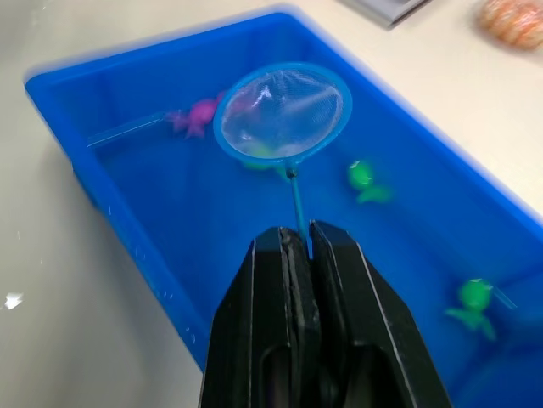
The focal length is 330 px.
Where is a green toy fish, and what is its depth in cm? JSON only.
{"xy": [476, 292], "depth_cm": 20.3}
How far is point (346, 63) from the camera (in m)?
0.216
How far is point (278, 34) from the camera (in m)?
0.240
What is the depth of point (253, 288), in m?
0.065
